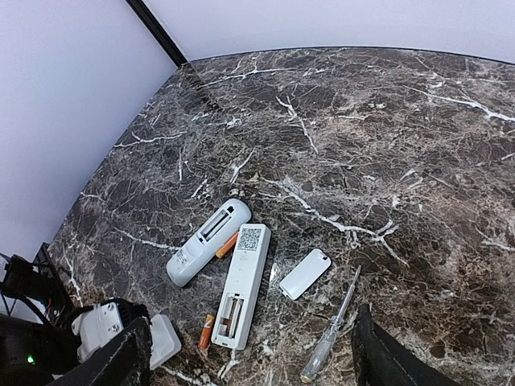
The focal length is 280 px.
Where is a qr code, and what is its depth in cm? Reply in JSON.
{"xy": [250, 239], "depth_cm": 32.3}
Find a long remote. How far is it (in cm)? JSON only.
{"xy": [240, 281], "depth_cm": 29.9}
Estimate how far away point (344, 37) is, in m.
0.490
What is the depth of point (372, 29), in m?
0.437
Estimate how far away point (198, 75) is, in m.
0.696
